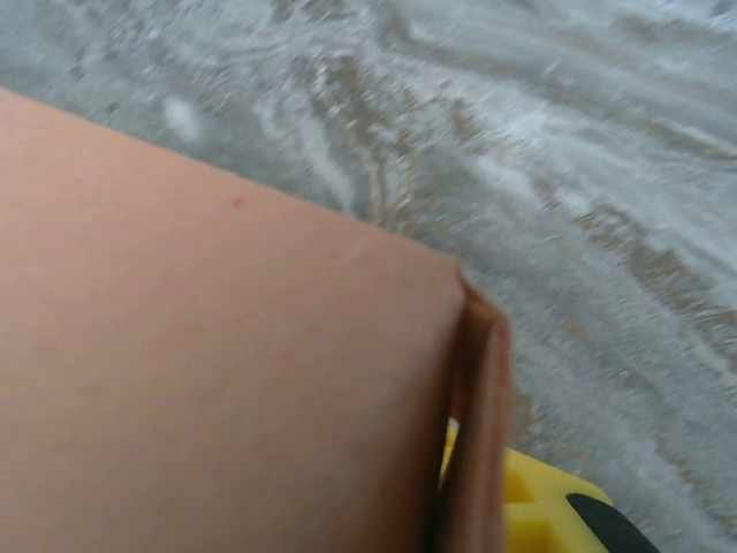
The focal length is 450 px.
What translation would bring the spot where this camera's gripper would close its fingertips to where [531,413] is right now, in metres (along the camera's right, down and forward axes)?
(0.055, 0.012, 0.063)

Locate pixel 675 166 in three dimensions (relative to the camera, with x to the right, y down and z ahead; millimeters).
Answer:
(152, -55, 222)

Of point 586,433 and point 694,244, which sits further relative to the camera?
point 694,244

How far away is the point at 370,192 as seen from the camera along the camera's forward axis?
0.199m

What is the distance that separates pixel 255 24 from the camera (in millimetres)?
255

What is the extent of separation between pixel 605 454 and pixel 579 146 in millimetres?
147

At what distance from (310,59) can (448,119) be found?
8.3 cm

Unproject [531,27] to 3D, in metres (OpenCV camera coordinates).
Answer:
(0.099, -0.154, 0.274)

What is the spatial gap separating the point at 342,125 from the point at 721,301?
18.3cm

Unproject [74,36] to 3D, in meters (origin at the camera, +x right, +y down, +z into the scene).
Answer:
(-0.159, -0.129, 0.239)

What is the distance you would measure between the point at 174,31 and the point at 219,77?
4.8cm

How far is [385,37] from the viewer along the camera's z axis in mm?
257

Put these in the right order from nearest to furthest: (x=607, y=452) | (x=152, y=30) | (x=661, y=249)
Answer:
(x=607, y=452) < (x=661, y=249) < (x=152, y=30)

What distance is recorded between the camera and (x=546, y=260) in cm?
18.8

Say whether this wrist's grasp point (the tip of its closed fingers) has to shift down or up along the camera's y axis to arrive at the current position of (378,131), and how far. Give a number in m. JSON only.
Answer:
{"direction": "up", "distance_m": 0.106}

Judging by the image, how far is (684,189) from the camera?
215 millimetres

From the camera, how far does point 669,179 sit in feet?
0.713

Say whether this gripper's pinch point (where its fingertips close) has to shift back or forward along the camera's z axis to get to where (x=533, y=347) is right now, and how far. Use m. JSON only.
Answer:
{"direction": "forward", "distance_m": 0.075}

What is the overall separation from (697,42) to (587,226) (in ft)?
0.599

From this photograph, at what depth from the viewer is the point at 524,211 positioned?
20.1 centimetres

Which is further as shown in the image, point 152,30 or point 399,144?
point 152,30

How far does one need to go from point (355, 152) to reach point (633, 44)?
0.198m

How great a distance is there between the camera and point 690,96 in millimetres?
251

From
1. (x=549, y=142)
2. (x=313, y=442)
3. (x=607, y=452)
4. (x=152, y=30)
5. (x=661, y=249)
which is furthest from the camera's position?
(x=152, y=30)

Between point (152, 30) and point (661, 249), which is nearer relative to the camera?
point (661, 249)

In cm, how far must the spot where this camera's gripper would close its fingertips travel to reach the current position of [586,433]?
9.7

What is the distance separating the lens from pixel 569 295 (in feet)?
0.593
